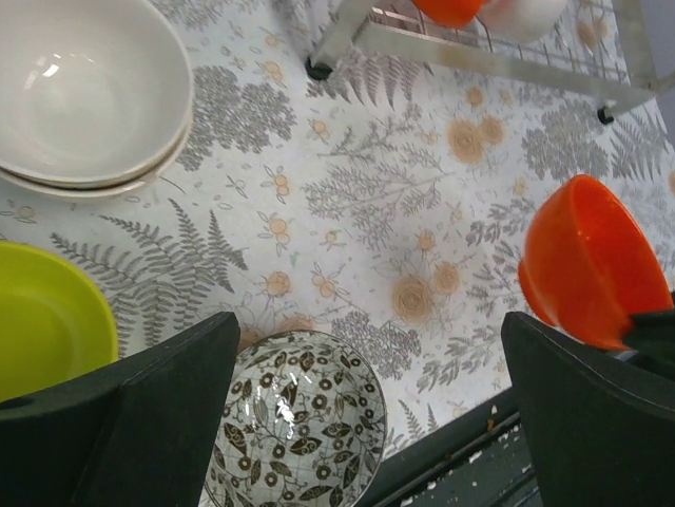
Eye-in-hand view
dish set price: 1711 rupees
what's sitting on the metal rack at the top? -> an orange item and a white item are on the rack, both only partly in view.
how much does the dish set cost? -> the dish set costs 1711 rupees.
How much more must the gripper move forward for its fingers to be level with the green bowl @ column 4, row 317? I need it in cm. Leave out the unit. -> 5.3
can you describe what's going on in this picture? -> a camera on a gripper looks down at a table covered with a floral and fern patterned cloth. several dishes are spread around, including white, yellow-green and leaf-patterned ones, with an orange cup on the right. part of a metal rack holding more dishes shows at the top.
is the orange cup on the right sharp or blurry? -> a bit blurry
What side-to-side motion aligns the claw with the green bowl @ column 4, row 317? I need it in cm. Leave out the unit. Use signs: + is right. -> -20.6
